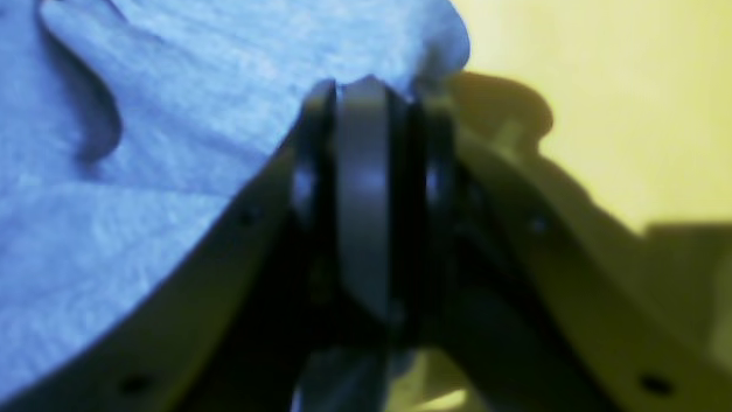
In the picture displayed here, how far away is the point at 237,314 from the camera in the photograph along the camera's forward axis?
0.070 metres

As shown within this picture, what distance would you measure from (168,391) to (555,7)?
0.595ft

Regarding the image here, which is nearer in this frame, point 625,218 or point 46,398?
point 46,398

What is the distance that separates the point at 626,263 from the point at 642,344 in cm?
14.5

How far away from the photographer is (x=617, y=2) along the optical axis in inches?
7.83

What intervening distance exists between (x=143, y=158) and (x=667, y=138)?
16.3cm

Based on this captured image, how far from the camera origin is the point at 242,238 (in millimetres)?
83

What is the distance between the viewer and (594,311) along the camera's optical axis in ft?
0.223

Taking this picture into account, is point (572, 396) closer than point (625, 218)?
Yes

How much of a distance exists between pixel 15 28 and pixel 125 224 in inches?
2.62

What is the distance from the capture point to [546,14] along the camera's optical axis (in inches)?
7.91

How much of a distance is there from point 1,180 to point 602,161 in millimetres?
188

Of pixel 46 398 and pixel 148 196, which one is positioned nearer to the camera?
pixel 46 398

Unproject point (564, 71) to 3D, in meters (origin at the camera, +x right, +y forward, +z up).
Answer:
(0.064, 0.200, 0.043)

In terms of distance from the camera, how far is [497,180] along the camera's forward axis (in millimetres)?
94

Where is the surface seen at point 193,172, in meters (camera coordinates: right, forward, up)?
(-0.051, 0.193, 0.010)

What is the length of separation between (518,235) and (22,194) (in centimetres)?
17.3

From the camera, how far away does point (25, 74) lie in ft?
0.635

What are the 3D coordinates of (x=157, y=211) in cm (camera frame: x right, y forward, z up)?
(-6.2, 19.5, -0.1)

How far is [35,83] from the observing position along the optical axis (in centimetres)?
19.3

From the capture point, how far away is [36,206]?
20.1 centimetres
